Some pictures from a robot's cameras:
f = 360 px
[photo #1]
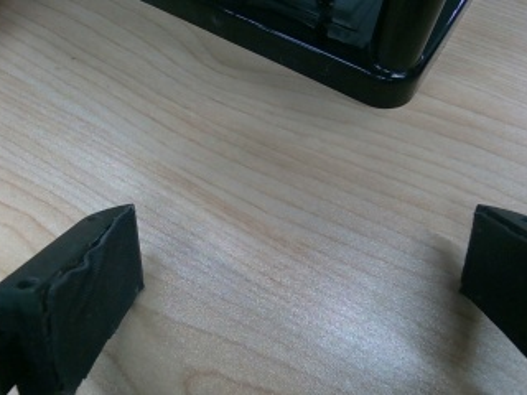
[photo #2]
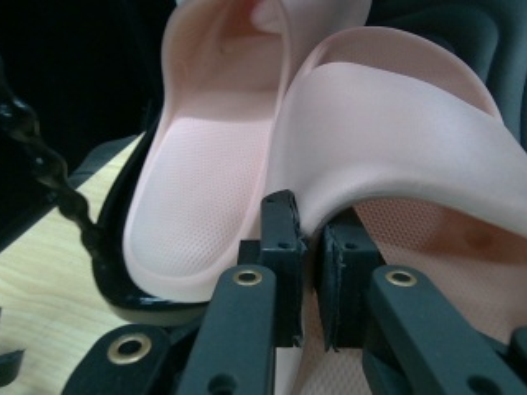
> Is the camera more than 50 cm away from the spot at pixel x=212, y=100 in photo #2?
no
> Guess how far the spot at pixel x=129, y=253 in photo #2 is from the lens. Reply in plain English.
Judging by eye, the spot at pixel x=129, y=253 in photo #2 is 18.8 cm from the camera.
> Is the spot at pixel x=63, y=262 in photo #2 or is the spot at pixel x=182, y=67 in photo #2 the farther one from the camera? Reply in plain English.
Between the spot at pixel x=63, y=262 in photo #2 and the spot at pixel x=182, y=67 in photo #2, the more distant from the lens is the spot at pixel x=63, y=262 in photo #2.
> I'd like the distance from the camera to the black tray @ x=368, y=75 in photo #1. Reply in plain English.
The depth of the black tray @ x=368, y=75 in photo #1 is 11.8 cm.
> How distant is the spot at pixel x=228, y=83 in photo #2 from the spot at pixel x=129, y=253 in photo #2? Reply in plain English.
The distance of the spot at pixel x=129, y=253 in photo #2 from the spot at pixel x=228, y=83 in photo #2 is about 11.8 cm.
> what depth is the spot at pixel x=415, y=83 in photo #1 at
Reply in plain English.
The camera sees the spot at pixel x=415, y=83 in photo #1 at a depth of 11.9 cm.
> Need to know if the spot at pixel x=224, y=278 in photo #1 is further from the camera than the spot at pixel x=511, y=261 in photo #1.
yes
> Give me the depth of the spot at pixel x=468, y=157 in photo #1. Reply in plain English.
The spot at pixel x=468, y=157 in photo #1 sits 11.5 cm from the camera.
